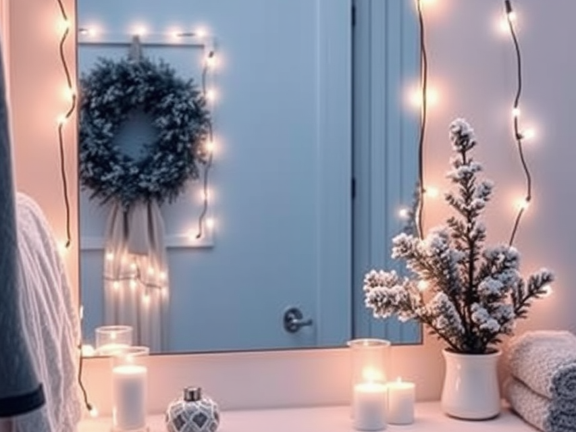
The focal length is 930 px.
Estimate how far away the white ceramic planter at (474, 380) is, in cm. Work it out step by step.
Endpoints: (470, 354), (470, 420)
Real size ≈ 16.9 cm
Size in pixels = 420 - 354 = 66 px
Depth = focal length × real size / size in pixels = 930 × 16.9 / 66 = 238.1 cm
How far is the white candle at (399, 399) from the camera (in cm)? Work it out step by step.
Endpoints: (400, 378), (400, 425)
Real size ≈ 11.9 cm
Size in pixels = 425 - 378 = 47 px
Depth = focal length × real size / size in pixels = 930 × 11.9 / 47 = 235.5 cm
